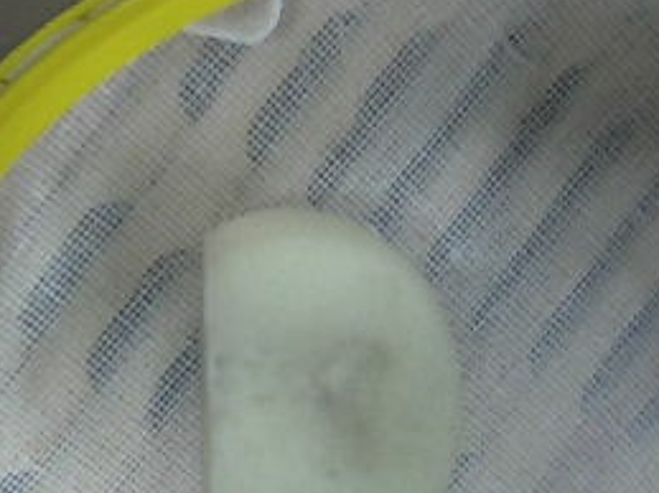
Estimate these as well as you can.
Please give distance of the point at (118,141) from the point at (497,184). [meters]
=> 0.073m.
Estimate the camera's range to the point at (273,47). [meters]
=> 0.208m.
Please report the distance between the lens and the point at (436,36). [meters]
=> 0.218m.
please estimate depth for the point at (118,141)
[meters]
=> 0.202m.
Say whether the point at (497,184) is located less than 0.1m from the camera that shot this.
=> No.
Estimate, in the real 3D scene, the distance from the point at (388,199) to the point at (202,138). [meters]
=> 0.038m.
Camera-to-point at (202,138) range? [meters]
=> 0.209m.
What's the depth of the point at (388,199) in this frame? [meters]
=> 0.223m.
